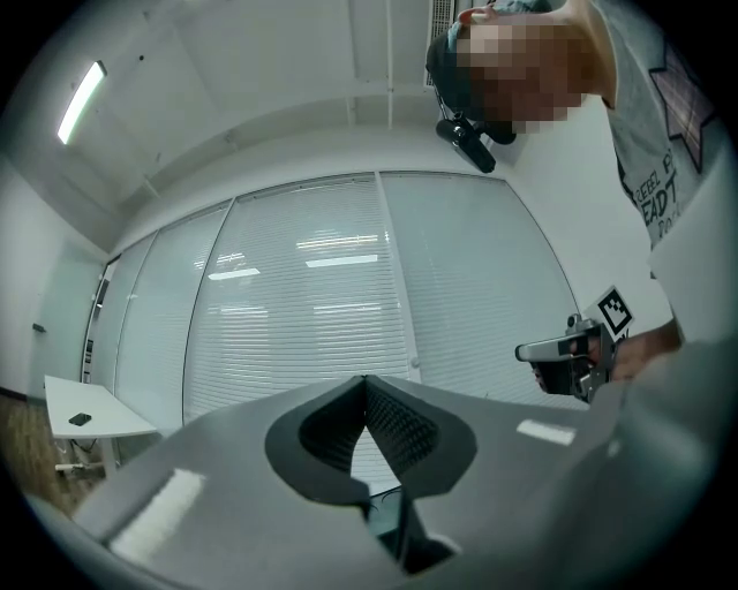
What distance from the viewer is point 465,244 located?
0.83 m

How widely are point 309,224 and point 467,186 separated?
1.15 metres

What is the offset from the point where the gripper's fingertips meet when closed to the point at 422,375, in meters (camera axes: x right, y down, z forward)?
(0.206, 0.258, 0.481)

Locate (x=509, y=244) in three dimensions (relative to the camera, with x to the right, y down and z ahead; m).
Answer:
(0.842, -0.274, 0.825)

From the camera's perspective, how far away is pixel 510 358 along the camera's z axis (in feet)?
1.92

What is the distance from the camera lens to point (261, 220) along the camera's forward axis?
3.170ft

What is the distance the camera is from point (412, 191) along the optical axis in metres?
1.02

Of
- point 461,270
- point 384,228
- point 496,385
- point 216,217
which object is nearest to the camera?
point 496,385

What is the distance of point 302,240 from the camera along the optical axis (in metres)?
0.87

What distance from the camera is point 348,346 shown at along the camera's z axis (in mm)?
647

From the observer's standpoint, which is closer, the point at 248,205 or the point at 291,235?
the point at 291,235

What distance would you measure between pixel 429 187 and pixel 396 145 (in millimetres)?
684

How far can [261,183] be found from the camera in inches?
43.89

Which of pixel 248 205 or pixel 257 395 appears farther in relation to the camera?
pixel 248 205

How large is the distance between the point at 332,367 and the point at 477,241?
3.139 ft

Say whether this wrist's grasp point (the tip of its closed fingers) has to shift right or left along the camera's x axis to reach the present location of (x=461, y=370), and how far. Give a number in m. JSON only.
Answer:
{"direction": "right", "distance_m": 0.367}

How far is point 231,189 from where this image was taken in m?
1.13

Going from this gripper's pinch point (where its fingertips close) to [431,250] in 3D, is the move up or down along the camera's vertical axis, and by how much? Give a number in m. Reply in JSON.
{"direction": "up", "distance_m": 0.257}

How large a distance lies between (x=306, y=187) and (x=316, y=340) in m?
1.05

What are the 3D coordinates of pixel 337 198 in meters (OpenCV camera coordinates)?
(-0.174, -0.584, 1.006)

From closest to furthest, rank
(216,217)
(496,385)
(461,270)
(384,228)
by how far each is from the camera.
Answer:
1. (496,385)
2. (461,270)
3. (384,228)
4. (216,217)

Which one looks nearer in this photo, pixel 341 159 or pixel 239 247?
pixel 239 247

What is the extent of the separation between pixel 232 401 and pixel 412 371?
0.76 m

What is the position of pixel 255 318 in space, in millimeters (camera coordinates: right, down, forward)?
(-495, 123, 704)

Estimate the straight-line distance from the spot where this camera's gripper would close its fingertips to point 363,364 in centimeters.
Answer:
55.2

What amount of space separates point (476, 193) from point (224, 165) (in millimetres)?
2583

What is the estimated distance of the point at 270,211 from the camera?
99.8cm
